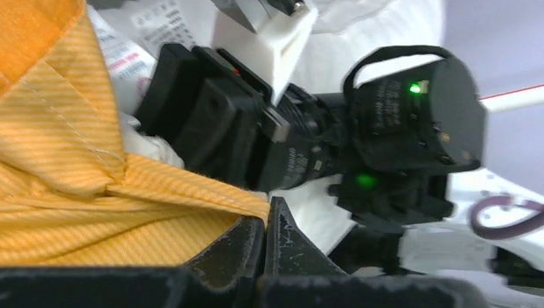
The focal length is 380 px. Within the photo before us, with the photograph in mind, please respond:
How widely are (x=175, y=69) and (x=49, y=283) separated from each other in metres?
0.16

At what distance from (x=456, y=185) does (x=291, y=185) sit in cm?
15.0

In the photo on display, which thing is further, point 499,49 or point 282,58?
point 499,49

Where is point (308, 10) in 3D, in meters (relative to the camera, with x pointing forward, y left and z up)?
(0.166, -0.016, 0.063)

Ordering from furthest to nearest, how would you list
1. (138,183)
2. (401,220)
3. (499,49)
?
(499,49), (401,220), (138,183)

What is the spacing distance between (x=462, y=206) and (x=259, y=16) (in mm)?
222

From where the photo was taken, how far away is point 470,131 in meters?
0.20

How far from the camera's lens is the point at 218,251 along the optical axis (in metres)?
0.09

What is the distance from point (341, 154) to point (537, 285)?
0.29m

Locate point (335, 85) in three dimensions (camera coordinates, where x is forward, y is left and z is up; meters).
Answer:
(0.361, -0.061, 0.066)

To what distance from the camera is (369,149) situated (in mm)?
216

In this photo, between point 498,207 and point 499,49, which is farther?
point 499,49

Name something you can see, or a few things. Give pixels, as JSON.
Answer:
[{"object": "pillowcase hem", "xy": [24, 165]}]

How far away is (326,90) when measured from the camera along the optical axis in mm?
357

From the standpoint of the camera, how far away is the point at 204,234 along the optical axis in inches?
6.07

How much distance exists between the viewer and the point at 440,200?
0.28 m

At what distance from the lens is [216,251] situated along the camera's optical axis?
9.0 centimetres

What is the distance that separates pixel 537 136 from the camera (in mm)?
716
